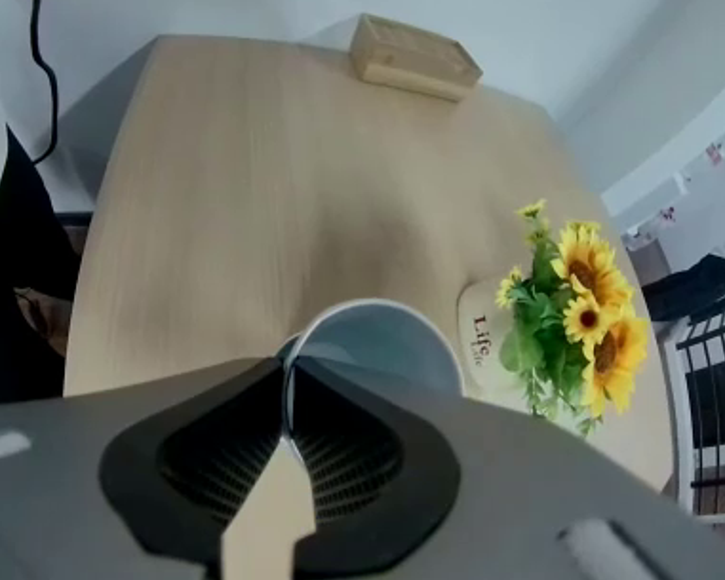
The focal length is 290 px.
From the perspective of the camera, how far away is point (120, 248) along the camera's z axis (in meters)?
0.215

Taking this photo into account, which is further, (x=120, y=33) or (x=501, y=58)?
(x=501, y=58)

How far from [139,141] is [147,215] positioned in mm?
112

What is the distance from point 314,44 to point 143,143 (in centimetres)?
38.7

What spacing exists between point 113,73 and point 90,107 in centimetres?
11.9

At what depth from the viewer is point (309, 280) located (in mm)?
287

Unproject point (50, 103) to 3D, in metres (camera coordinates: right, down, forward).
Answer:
(-0.670, -0.375, 0.301)

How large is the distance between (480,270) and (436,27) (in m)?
0.486

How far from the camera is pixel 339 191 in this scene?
334mm

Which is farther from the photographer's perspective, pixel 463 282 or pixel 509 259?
pixel 509 259

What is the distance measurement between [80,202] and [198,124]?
750mm

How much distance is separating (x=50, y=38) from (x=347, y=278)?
697mm

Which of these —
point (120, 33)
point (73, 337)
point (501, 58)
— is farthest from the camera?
point (501, 58)

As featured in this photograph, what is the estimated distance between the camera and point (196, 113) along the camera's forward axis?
0.934 ft

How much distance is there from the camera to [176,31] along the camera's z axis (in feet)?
0.986

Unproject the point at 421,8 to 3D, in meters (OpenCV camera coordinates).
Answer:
(0.148, -0.510, 0.391)

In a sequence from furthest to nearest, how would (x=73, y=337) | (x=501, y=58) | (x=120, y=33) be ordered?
(x=501, y=58) > (x=120, y=33) > (x=73, y=337)

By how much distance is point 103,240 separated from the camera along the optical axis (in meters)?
0.208

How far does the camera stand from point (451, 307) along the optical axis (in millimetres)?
347

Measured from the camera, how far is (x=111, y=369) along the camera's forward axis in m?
0.192

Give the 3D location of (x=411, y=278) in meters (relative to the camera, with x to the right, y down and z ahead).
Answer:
(0.056, -0.012, 0.337)

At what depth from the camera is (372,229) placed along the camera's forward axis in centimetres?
33.5

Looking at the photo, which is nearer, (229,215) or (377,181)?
(229,215)
